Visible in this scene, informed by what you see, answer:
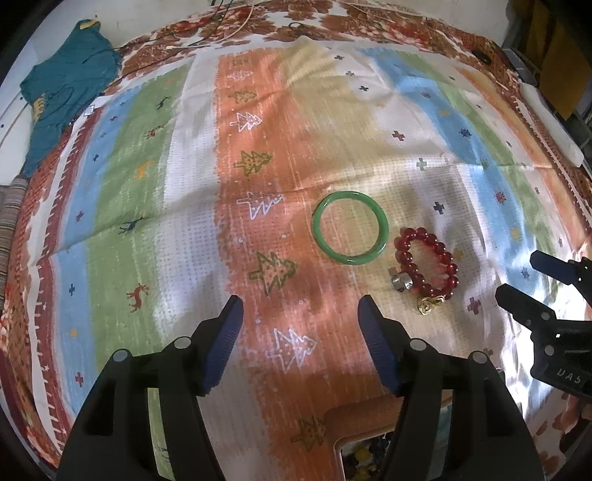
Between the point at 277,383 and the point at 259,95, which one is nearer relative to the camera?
the point at 277,383

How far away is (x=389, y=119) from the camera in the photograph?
0.265 metres

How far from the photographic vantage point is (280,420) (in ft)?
0.470

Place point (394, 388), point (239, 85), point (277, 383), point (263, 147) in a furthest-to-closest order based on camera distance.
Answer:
point (239, 85) > point (263, 147) > point (277, 383) > point (394, 388)

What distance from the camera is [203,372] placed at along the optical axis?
64mm

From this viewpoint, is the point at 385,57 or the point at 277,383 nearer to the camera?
the point at 277,383

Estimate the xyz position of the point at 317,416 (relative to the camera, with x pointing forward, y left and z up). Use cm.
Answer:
(15.0, -1.4, -14.4)

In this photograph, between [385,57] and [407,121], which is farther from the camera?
[385,57]

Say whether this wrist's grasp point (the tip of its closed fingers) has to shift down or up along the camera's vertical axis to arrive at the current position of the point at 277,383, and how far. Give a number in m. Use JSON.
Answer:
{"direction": "down", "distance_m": 0.076}

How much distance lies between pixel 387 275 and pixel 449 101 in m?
0.390

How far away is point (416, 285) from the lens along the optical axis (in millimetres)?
193

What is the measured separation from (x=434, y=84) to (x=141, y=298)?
0.607 m

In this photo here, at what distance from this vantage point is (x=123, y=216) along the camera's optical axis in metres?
0.205

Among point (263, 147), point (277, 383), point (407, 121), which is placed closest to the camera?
point (277, 383)

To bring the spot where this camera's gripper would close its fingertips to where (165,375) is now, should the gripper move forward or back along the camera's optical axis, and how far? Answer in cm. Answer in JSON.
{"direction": "back", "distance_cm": 7.5}

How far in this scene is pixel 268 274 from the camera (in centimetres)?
19.2

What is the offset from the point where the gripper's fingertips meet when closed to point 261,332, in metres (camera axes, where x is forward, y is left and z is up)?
(0.041, 0.031, -0.036)

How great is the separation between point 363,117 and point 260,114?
138 mm

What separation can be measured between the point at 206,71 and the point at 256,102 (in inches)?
6.68

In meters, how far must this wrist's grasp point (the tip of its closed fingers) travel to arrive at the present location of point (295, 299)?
0.057

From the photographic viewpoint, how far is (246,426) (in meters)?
0.137

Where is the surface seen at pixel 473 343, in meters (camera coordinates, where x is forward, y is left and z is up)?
(0.166, -0.178, -0.102)

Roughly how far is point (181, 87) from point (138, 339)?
39.6 centimetres

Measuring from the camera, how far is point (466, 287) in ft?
0.617

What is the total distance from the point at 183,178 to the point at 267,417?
0.827ft

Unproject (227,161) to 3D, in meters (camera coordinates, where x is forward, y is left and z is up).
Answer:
(0.237, 0.082, 0.093)

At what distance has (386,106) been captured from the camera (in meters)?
0.276
